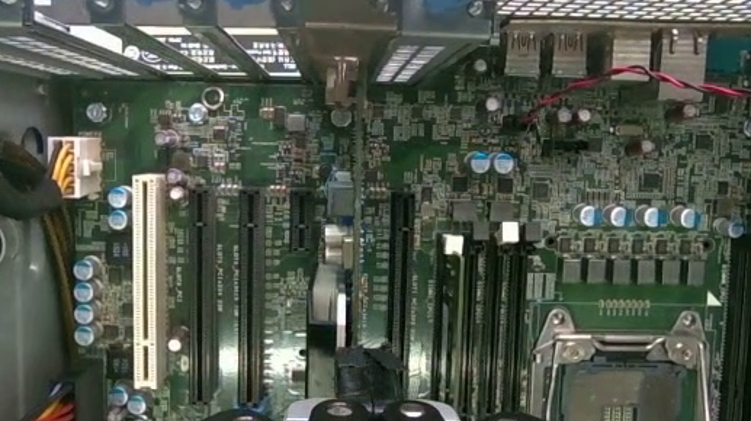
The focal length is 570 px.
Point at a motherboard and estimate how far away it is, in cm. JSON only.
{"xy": [538, 259], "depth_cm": 23.7}
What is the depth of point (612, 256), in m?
0.237
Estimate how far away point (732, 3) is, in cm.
16.5
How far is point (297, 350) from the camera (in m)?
0.239
